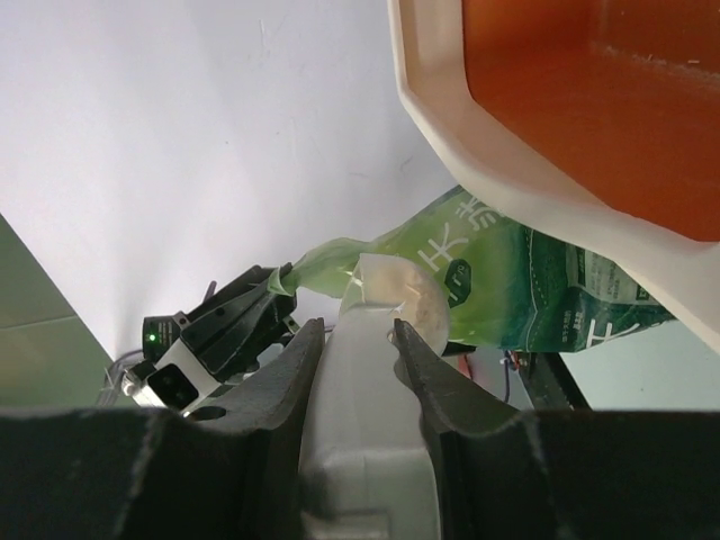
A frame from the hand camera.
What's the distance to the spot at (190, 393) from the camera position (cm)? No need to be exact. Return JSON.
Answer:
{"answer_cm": 42}
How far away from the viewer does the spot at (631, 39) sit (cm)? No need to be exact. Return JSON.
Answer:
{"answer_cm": 31}
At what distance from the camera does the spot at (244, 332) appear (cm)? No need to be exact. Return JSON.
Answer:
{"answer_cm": 43}
